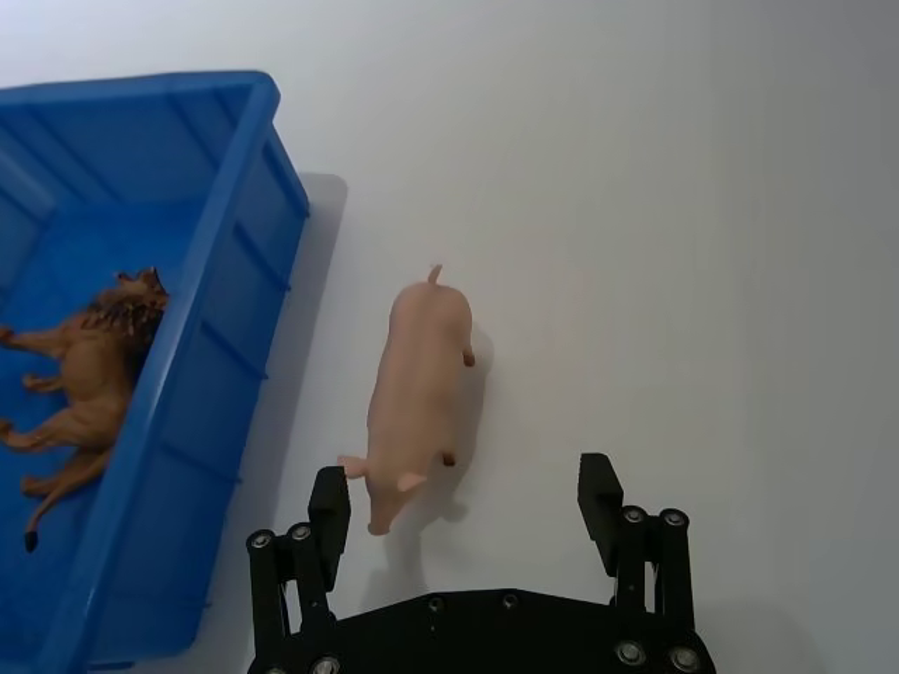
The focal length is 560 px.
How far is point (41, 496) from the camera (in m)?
0.230
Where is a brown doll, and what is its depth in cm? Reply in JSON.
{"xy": [84, 377], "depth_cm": 22.7}
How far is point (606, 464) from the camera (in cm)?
16.4
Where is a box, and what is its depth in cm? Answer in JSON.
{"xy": [226, 301], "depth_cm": 21.8}
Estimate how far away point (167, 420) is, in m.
0.182
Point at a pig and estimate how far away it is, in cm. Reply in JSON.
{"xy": [417, 395], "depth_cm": 18.7}
